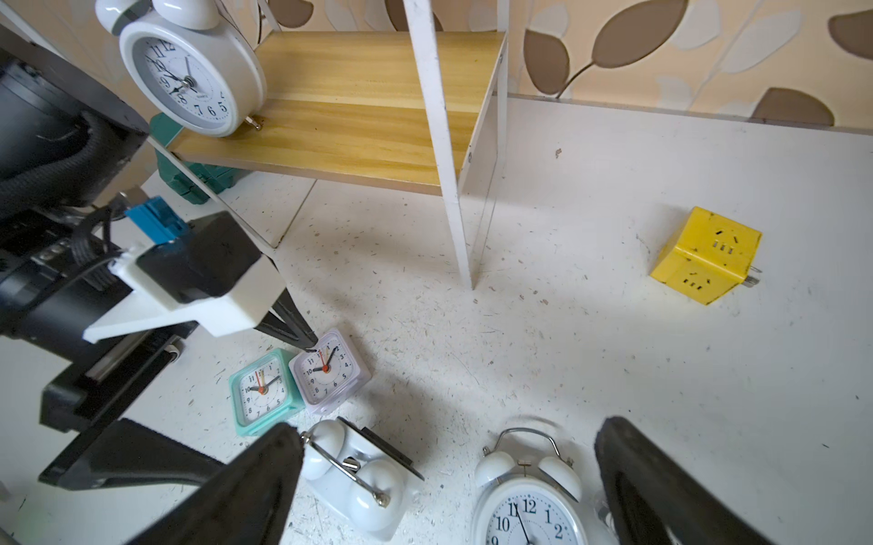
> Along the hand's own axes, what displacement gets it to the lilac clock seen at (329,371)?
121 millimetres left / 145 millimetres down / 175 millimetres forward
